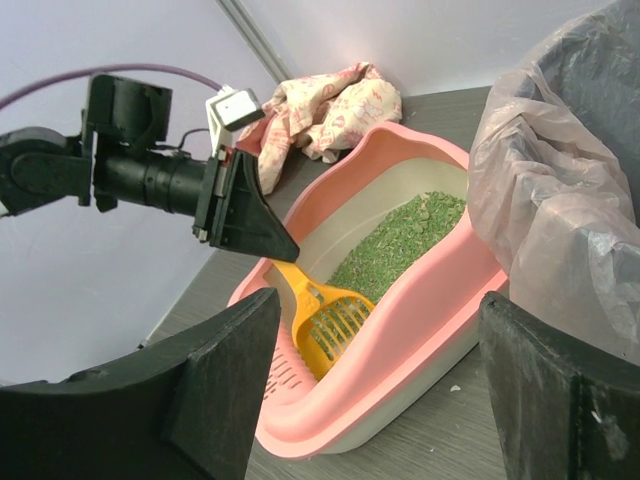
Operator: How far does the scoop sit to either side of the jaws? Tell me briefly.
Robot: 54 mm left.
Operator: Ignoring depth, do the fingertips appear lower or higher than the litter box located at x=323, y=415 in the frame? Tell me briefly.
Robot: In the frame, the fingertips appear higher than the litter box located at x=323, y=415.
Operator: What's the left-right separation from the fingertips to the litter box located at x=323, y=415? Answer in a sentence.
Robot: It's 51 mm left.
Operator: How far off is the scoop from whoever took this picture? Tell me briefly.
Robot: Around 475 mm.
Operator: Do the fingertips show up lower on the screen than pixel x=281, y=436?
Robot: No.
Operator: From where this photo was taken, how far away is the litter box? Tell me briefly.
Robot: Estimated at 381 mm.
